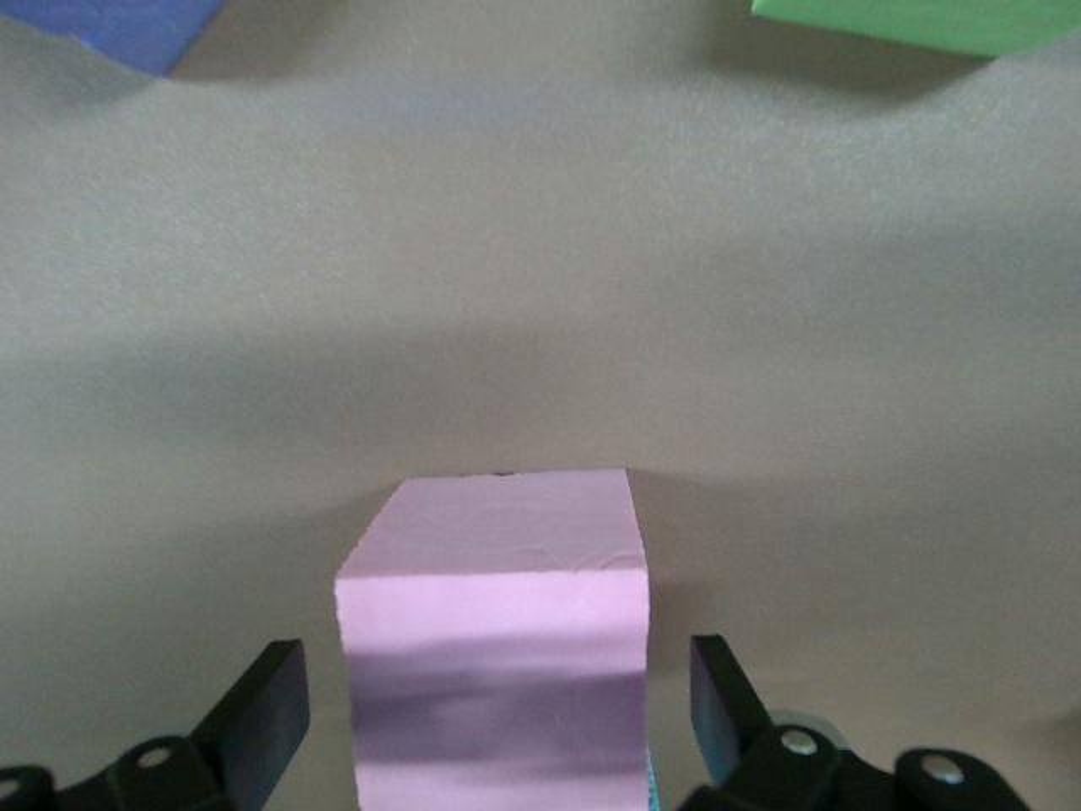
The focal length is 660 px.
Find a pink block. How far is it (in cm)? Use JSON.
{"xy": [494, 592], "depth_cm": 11.8}
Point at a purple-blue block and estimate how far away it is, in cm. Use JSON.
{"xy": [144, 34], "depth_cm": 14.3}
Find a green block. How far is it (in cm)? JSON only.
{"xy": [963, 26], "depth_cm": 13.8}
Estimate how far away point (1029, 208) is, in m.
0.16
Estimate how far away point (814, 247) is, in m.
0.16
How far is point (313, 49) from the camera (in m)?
0.16
